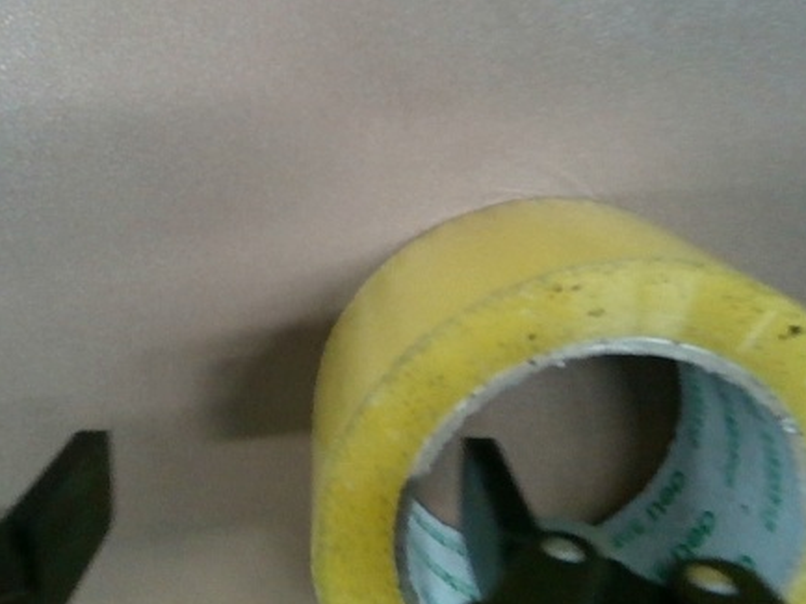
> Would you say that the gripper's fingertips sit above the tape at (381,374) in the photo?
No.
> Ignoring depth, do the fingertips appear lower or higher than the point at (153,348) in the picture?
The fingertips are lower in the picture.
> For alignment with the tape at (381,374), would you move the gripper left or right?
Right, no doubt.
